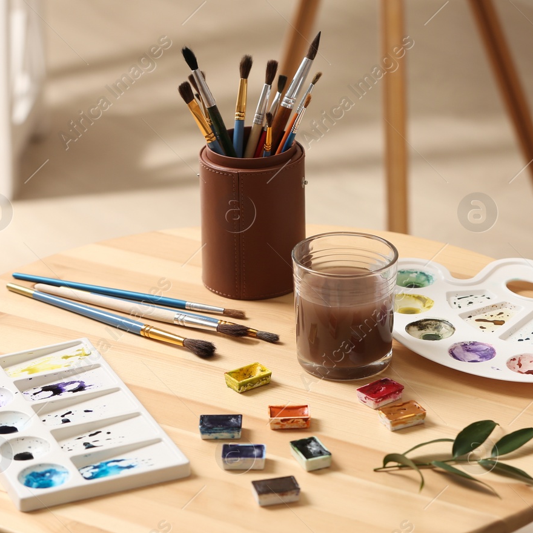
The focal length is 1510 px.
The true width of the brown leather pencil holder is 7.6 cm.
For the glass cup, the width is 6.5 cm.
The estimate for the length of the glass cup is 10.0 cm.
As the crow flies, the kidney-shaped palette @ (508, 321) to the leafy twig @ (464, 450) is 17.1 cm.
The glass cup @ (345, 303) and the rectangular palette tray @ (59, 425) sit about 20.5 cm from each other.
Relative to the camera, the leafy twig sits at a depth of 95.6 cm.
